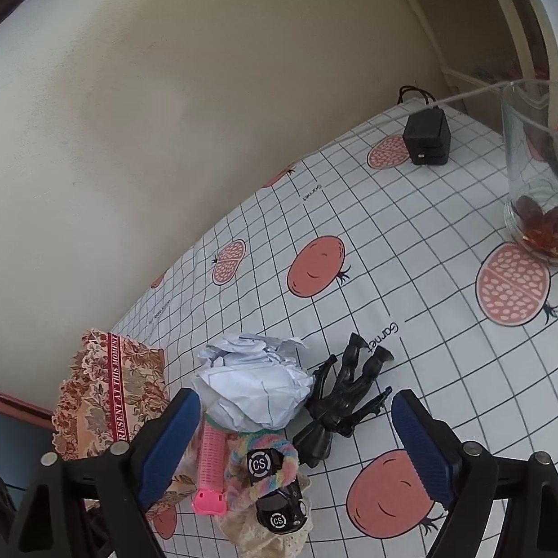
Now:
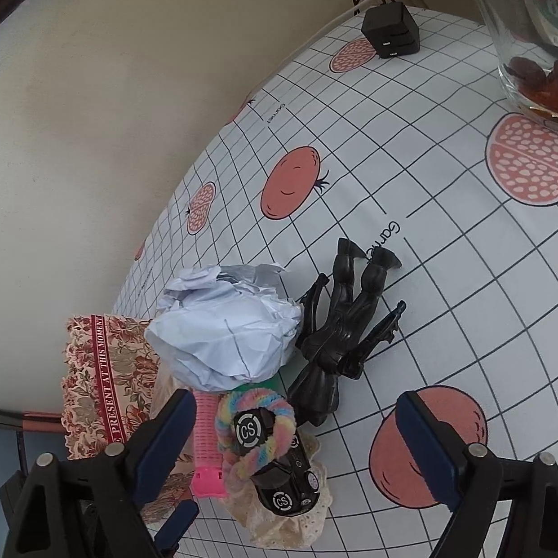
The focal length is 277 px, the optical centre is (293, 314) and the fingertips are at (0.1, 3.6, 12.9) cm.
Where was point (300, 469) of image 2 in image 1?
[295, 498]
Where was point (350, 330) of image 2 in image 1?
[348, 402]
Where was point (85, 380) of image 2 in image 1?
[98, 393]
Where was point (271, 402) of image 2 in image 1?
[282, 446]
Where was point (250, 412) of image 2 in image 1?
[263, 450]
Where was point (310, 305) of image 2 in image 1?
[320, 377]
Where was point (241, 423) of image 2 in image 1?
[253, 458]
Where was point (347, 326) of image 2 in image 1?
[346, 399]
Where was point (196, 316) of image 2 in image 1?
[240, 375]
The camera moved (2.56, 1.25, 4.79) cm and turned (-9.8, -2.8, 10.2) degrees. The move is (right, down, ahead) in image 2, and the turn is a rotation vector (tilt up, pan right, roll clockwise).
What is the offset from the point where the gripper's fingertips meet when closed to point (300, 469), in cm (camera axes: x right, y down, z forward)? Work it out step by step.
Match in image 1: (295, 498)
Lens distortion: too large to triangulate
Depth ≈ 12.9 cm
Right of the camera ≈ 0.4 cm
Down from the camera ≈ 8.1 cm
Offset = (right, down, depth) - fingertips = (0.4, 8.1, 12.9) - (0.1, 3.6, 12.9) = (0.3, 4.5, 0.0) cm
Between the fingers? no
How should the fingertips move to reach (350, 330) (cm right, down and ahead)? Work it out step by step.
Match in image 1: (348, 402)
Lens distortion: too large to triangulate
Depth ≈ 13.6 cm
Right of the camera = (x - centre x) * depth / focal length = (350 - 293) * 13.6 / 277 = 2.8 cm
Down from the camera = (y - centre y) * depth / focal length = (330 - 314) * 13.6 / 277 = 0.8 cm
Offset = (right, down, depth) - fingertips = (2.8, 0.8, 13.6) - (0.1, 3.6, 12.9) = (2.7, -2.8, 0.7) cm
Between the fingers? no
